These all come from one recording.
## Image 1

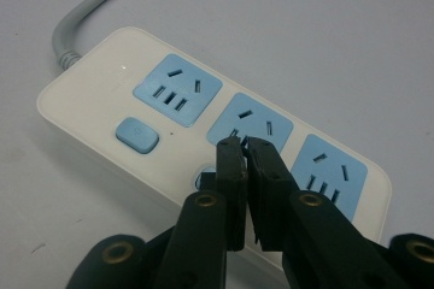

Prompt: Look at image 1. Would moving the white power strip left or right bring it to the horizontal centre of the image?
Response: right

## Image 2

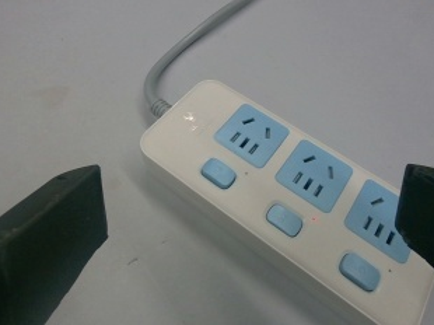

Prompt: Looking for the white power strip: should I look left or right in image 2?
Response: right

